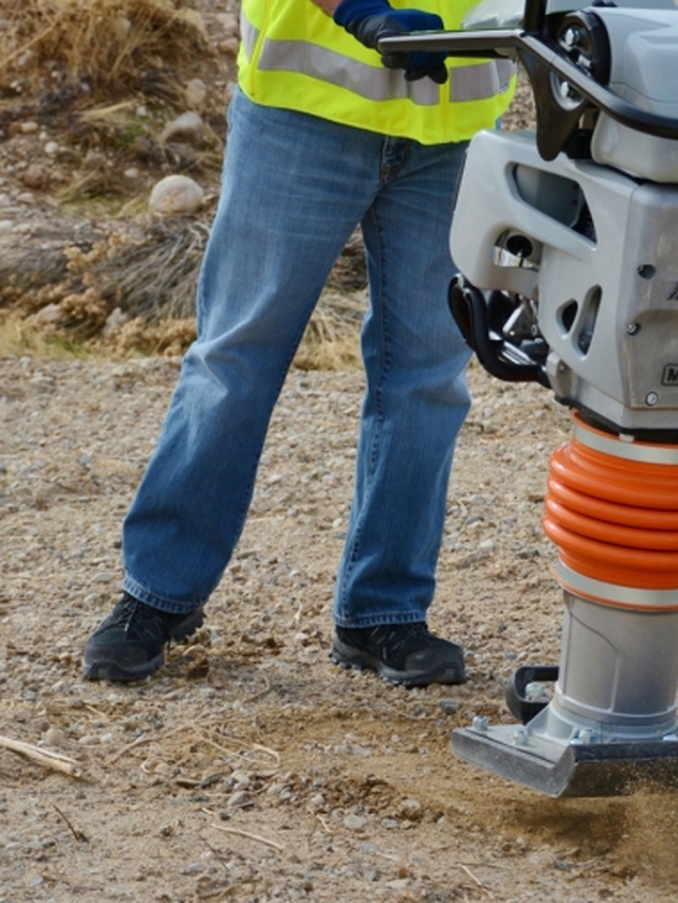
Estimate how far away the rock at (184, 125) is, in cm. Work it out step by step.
Endpoints: (159, 135), (202, 135)
True span ~ 20.8 cm
Span in pixels = 202 - 159 = 43 px
Focal length ~ 3070 px
Depth = focal length * true span / span in pixels = 3070 * 20.8 / 43 = 1485.0 cm
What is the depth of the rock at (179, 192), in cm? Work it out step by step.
Endpoints: (148, 197), (204, 197)
True span ~ 24.6 cm
Span in pixels = 204 - 148 = 56 px
Depth = focal length * true span / span in pixels = 3070 * 24.6 / 56 = 1348.6 cm
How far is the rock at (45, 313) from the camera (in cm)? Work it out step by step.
Endpoints: (30, 321), (61, 307)
True span ~ 13.2 cm
Span in pixels = sqrt((61 - 30)**2 + (321 - 307)**2) = 34 px
Depth = focal length * true span / span in pixels = 3070 * 13.2 / 34 = 1191.9 cm
